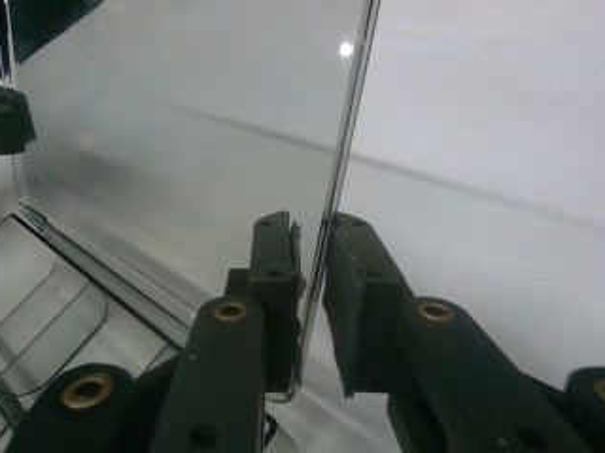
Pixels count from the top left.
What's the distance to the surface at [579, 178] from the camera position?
The depth is 19.4 cm.
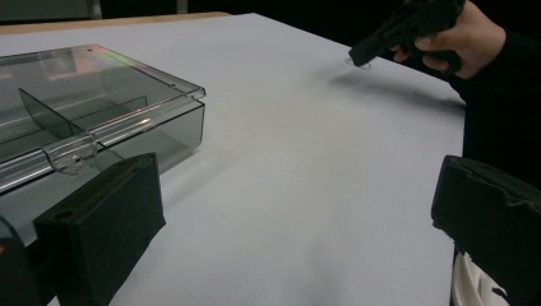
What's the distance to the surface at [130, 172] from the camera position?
The depth is 7.1 cm.
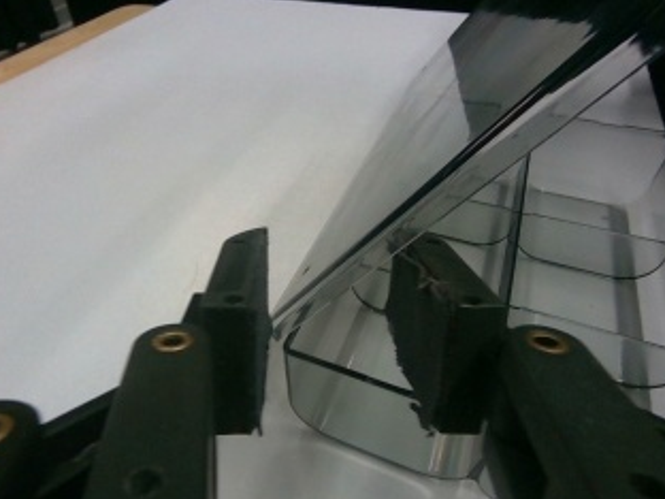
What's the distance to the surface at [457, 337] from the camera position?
The depth is 7.7 cm.
